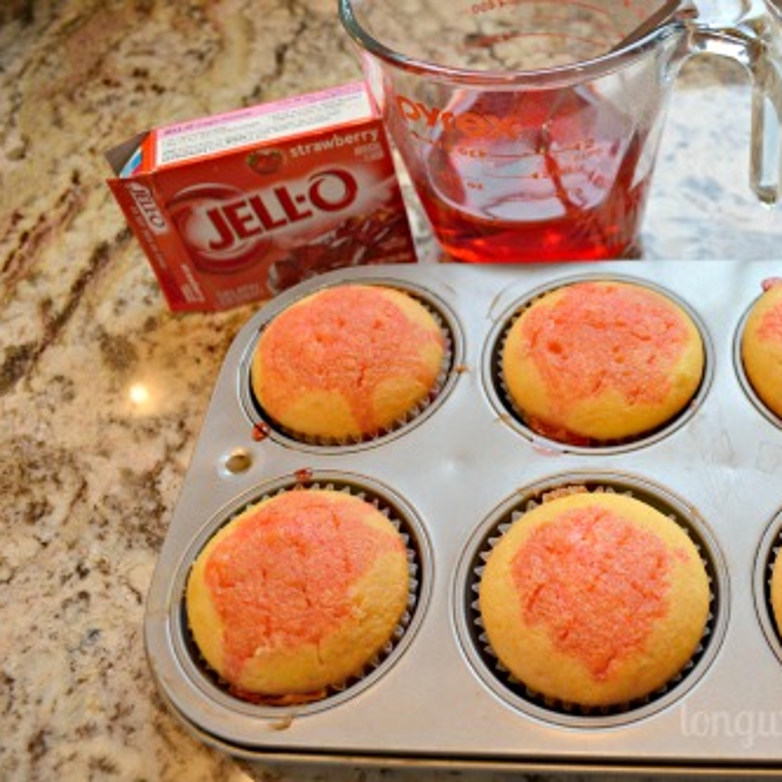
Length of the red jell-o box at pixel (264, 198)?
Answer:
In real life, the red jell-o box at pixel (264, 198) is about 9.2 cm long.
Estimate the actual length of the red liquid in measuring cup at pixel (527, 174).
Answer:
The longest visible dimension of the red liquid in measuring cup at pixel (527, 174) is 8.4 cm.
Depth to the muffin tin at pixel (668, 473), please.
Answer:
The muffin tin at pixel (668, 473) lies at roughly 38.4 cm from the camera.
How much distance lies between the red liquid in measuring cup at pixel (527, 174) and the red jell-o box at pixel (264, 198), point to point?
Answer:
Going straight from the red liquid in measuring cup at pixel (527, 174) to the red jell-o box at pixel (264, 198) covers 9.2 cm.
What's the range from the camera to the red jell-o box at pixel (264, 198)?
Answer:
From the viewpoint of this photo, the red jell-o box at pixel (264, 198) is 42.8 cm away.
